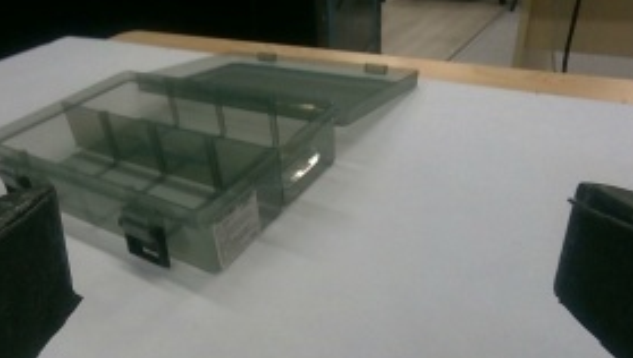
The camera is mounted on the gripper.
depth from camera for the box near 150,166
Tell me briefly. -> That's 33.3 centimetres.
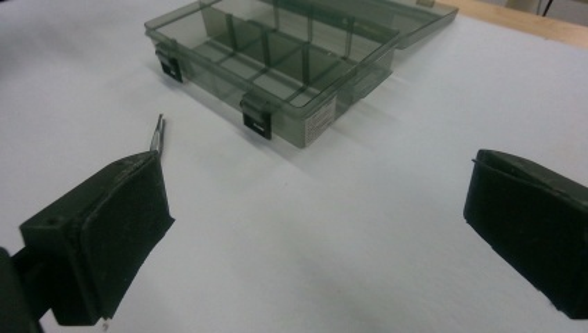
depth from camera for the point at 440,314
Tell me briefly. -> That's 15.1 centimetres.
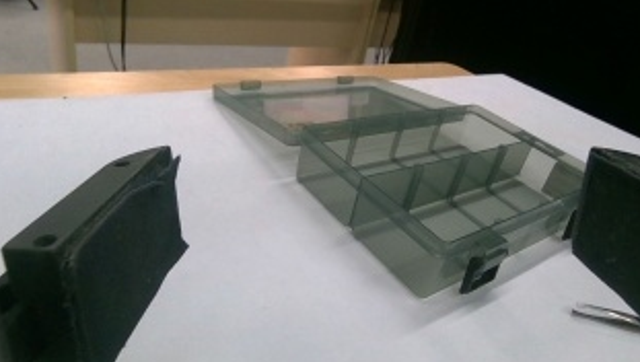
depth from camera for the point at 250,186
Tell me briefly. -> That's 30.2 centimetres.
